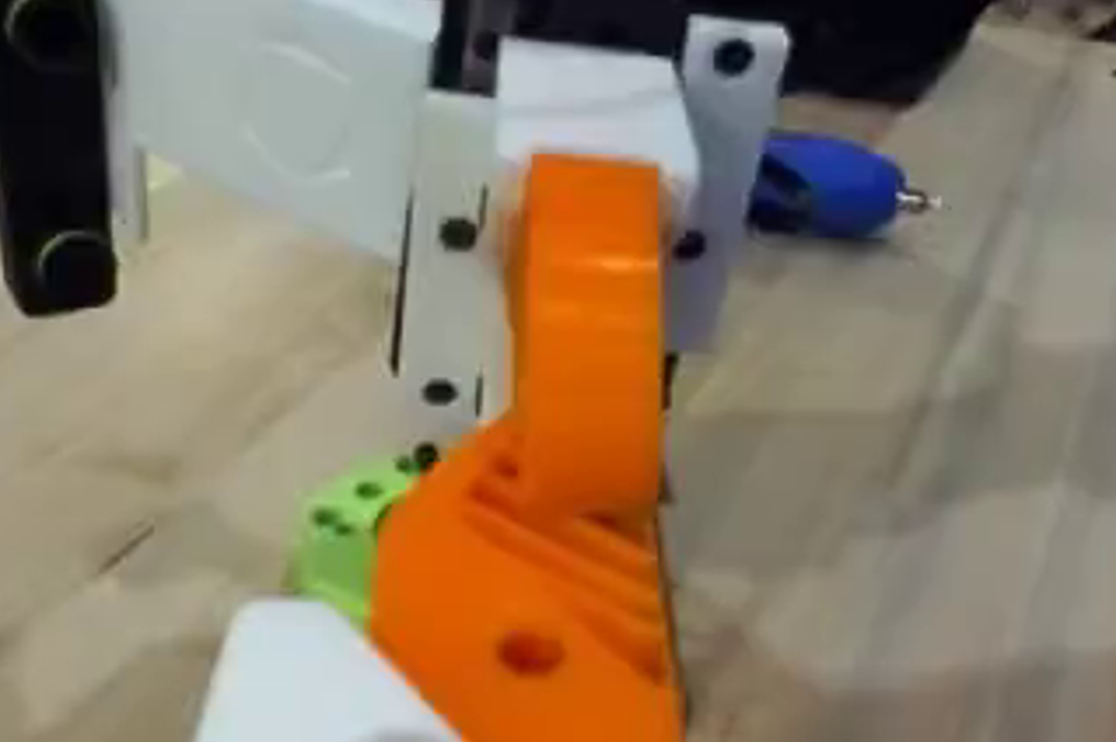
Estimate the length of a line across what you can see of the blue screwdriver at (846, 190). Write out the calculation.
Physical size ≈ 4.5 cm
Edges: (840, 240), (853, 146)
Size in the image = √((853 - 840)² + (240 - 146)²) = 95 px
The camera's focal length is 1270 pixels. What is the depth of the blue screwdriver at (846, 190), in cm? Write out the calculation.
Depth = focal length · physical size / size in the image = 1270 · 4.5 / 95 = 60.2 cm
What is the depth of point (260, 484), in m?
0.47
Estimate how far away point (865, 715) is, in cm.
38.2
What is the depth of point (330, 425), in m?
0.50
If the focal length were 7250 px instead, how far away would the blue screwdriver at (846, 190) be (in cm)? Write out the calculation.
Depth = focal length · physical size / size in the image = 7250 · 4.5 / 95 = 343.4 cm
